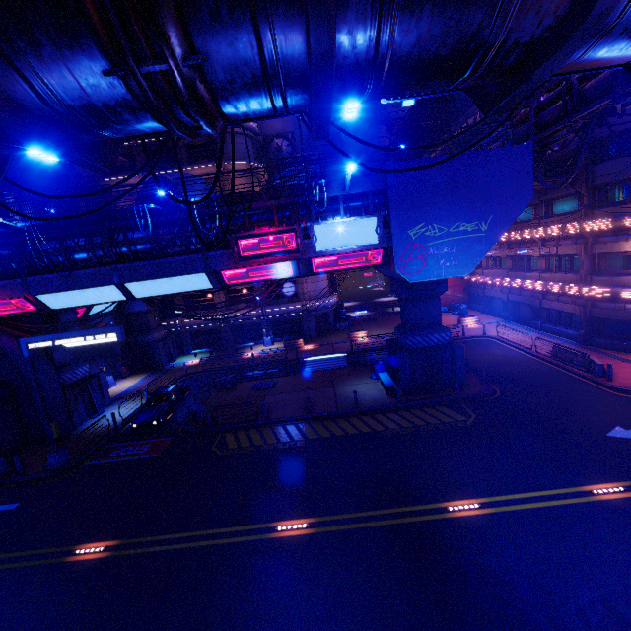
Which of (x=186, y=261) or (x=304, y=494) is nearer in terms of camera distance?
(x=304, y=494)

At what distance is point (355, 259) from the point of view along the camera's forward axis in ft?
57.3

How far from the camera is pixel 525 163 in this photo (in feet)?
51.9

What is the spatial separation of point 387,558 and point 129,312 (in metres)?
33.8

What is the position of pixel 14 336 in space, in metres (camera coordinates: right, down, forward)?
(-18.80, 1.32, 19.69)

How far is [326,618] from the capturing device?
8406 mm

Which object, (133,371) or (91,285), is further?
(133,371)

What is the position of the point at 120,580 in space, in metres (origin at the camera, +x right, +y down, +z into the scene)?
(-6.36, 8.65, 10.31)

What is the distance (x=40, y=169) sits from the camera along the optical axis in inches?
1278

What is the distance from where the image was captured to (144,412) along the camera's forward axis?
67.8ft

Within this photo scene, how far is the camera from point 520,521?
34.4 ft

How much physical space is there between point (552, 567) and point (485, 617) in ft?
8.70

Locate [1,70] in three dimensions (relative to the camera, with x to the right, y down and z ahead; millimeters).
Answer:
(-1847, -1441, 1855)

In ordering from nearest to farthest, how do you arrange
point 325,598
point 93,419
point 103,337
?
point 325,598
point 103,337
point 93,419

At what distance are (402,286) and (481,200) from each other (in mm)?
6236

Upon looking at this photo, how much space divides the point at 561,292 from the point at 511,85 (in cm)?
3015

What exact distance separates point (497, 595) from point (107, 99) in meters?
12.6

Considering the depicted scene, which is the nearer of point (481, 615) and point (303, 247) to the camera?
point (481, 615)

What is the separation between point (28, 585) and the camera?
1059cm

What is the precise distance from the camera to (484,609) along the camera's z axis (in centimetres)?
812

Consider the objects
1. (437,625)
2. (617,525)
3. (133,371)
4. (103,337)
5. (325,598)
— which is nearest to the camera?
(437,625)

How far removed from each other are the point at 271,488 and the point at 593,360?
20564mm

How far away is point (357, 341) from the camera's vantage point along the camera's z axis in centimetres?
3431
